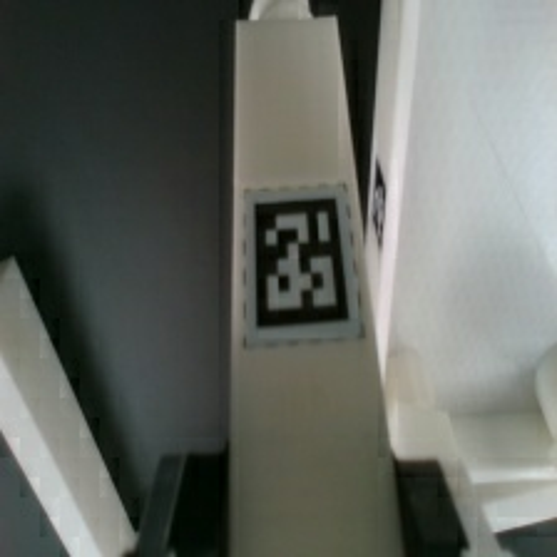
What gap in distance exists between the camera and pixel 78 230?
0.215m

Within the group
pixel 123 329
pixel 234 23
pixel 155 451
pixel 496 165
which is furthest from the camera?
pixel 155 451

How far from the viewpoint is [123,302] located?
232mm

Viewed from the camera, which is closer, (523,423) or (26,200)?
(26,200)

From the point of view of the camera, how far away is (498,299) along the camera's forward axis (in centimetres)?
22.8

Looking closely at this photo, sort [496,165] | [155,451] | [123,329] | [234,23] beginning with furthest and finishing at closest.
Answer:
1. [155,451]
2. [123,329]
3. [496,165]
4. [234,23]

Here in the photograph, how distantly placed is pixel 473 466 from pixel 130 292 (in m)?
0.215

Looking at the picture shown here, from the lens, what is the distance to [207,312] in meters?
0.236

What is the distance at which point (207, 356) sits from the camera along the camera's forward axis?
24.8 centimetres

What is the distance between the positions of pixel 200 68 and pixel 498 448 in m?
0.216

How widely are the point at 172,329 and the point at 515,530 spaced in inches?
11.05

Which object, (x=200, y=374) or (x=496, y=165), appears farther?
(x=200, y=374)

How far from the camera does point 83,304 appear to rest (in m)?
0.233

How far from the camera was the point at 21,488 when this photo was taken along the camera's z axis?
28.7 cm

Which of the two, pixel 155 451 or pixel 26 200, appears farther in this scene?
pixel 155 451

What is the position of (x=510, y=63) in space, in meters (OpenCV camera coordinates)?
(0.107, -0.055, 0.184)

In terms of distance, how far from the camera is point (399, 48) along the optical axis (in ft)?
0.527

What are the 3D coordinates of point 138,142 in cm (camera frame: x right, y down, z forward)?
(-7.3, -3.7, 19.9)

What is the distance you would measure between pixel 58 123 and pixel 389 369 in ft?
0.645

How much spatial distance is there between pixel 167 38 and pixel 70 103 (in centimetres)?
5.3

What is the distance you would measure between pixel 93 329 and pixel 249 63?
177mm

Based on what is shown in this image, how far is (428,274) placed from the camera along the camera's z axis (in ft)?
0.730

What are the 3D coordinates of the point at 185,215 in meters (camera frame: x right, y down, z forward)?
(-0.053, -0.018, 0.213)
